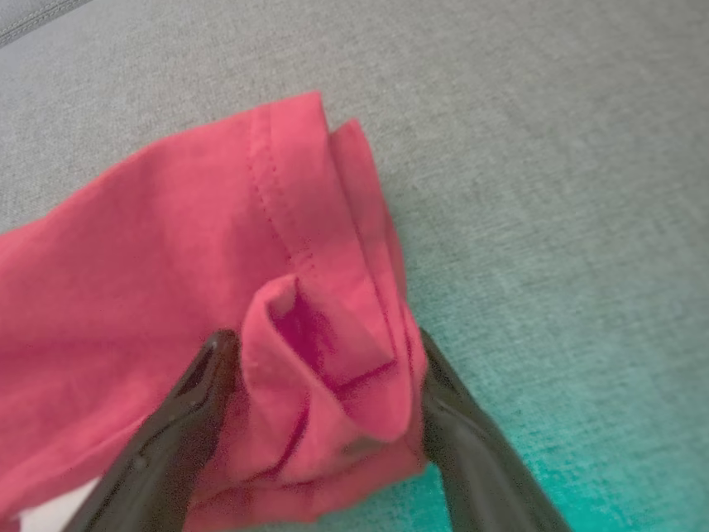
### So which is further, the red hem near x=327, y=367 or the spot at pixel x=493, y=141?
spot at pixel x=493, y=141

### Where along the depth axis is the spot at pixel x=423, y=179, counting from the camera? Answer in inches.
5

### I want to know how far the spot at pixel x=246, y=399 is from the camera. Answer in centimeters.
9

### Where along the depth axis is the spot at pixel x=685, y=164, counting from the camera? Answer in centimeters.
11

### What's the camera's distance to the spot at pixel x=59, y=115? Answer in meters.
0.17

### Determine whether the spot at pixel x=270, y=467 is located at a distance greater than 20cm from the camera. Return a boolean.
False

